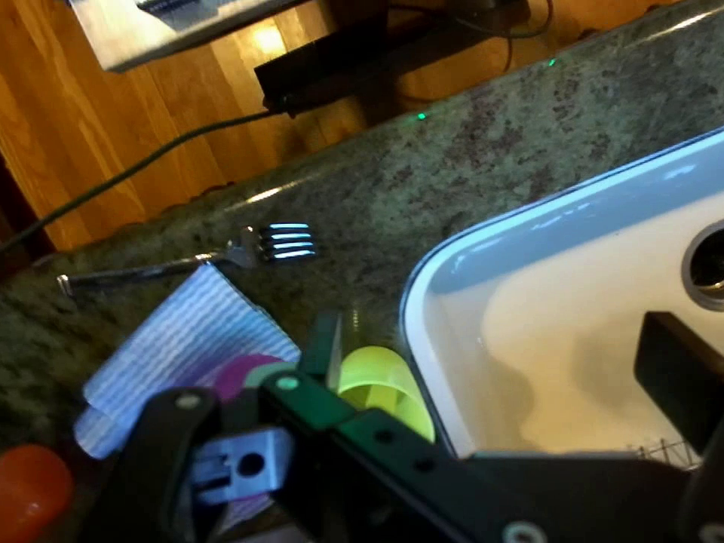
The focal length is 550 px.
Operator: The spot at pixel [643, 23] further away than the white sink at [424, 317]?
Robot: No
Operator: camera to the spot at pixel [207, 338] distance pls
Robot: 401 mm
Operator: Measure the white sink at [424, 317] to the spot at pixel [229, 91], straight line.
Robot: 1011 mm
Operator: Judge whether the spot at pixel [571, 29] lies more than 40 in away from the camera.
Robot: Yes
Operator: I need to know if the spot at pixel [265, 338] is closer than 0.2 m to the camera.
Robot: No
